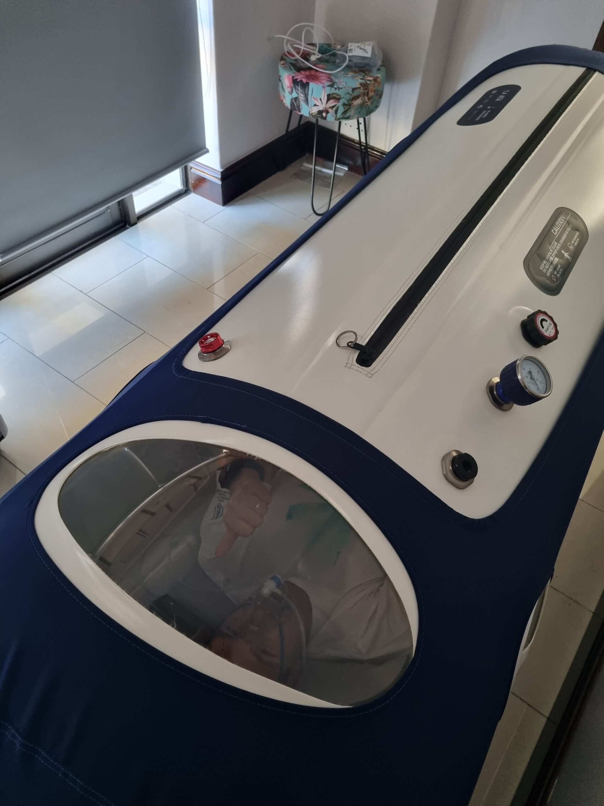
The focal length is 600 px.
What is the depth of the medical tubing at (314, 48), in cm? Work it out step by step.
Endpoints: (282, 54), (348, 54)
Actual span ≈ 24.6 cm
Span in pixels = 348 - 282 = 66 px
Distance = focal length · actual span / span in pixels = 600 · 24.6 / 66 = 223.6 cm
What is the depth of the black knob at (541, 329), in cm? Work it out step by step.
Endpoints: (529, 314), (548, 344)
Actual span ≈ 5.6 cm
Span in pixels = √((548 - 529)² + (344 - 314)²) = 36 px
Distance = focal length · actual span / span in pixels = 600 · 5.6 / 36 = 93.3 cm
